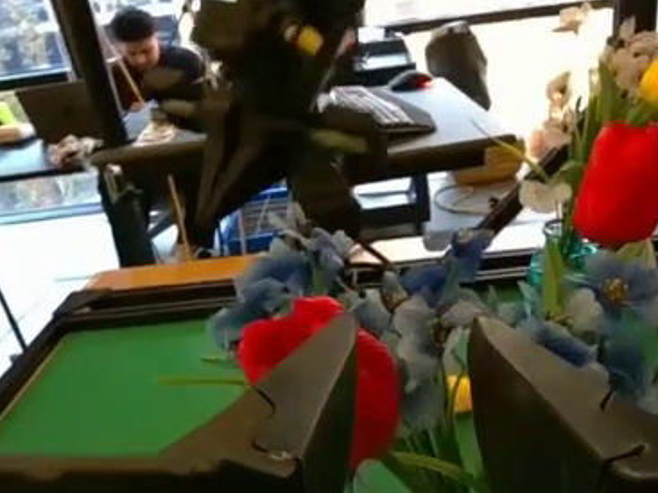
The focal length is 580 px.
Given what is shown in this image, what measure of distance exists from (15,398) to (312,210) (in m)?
0.410

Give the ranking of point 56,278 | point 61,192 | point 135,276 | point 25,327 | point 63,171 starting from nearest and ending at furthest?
point 135,276 < point 63,171 < point 25,327 < point 56,278 < point 61,192

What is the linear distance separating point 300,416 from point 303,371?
1.2cm

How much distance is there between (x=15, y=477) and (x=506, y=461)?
0.069m

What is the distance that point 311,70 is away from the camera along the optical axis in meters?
0.368

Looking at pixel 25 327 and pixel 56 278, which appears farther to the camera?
pixel 56 278

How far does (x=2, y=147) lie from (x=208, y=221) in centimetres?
264.5

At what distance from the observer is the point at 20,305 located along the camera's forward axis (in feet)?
9.870

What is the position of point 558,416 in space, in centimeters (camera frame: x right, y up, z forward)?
(2.7, -2.0, 6.6)

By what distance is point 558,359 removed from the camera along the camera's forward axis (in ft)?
0.269

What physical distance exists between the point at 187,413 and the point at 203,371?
6.9 cm

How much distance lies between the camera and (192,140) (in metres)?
1.118

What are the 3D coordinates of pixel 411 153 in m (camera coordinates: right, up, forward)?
(0.167, 0.187, 1.160)

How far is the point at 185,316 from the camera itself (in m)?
0.802

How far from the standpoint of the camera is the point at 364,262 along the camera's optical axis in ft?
2.611

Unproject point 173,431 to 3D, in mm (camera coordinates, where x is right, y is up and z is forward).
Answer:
(-159, -189, 605)

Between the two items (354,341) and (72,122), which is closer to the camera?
(354,341)

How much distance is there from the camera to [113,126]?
116.5 cm

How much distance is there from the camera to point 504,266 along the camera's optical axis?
77.2cm

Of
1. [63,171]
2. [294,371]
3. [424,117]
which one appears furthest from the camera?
[63,171]

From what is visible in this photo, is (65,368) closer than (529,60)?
Yes

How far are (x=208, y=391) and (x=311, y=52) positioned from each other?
0.426 meters

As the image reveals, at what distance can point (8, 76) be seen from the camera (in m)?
3.386
